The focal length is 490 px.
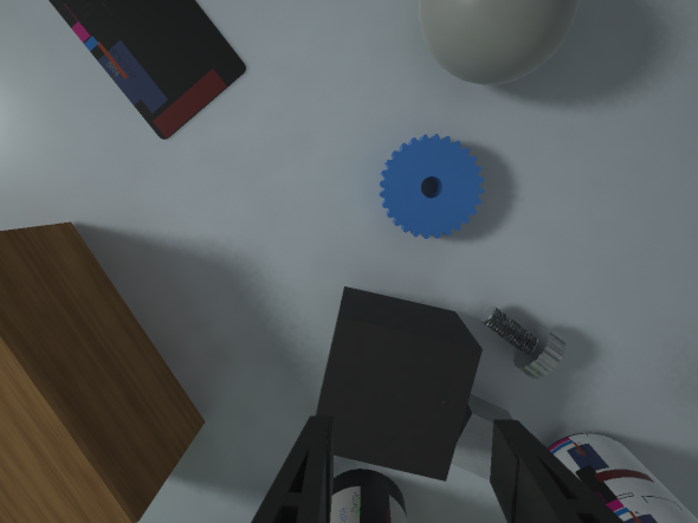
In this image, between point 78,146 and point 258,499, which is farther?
point 258,499

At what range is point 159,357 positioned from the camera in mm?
246

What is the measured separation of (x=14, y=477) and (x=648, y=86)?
1.002ft

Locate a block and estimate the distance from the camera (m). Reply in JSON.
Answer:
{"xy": [477, 437], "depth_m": 0.224}

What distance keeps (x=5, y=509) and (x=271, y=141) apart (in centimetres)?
18.2

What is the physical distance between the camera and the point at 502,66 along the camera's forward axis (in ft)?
0.60

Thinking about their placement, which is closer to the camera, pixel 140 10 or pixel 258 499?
pixel 140 10

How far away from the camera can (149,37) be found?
225mm

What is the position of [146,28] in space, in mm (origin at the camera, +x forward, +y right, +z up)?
(224, -95, 108)

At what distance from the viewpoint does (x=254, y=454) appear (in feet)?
0.84

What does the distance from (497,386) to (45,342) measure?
203 mm

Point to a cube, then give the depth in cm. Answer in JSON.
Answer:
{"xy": [398, 382], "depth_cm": 19.0}

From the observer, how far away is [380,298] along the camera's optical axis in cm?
23.2

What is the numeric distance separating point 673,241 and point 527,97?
0.10 metres

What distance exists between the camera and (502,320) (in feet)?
0.74

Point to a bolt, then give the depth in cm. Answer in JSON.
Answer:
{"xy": [531, 347], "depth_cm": 22.7}

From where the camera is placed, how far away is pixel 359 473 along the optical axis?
0.827 feet

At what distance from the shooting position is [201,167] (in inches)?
9.23

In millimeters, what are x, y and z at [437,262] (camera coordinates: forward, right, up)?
(238, 43, 0)

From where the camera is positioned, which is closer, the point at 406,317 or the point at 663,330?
the point at 406,317

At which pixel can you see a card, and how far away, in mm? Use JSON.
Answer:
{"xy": [149, 42], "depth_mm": 225}

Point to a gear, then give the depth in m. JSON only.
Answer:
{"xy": [448, 186], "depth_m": 0.216}
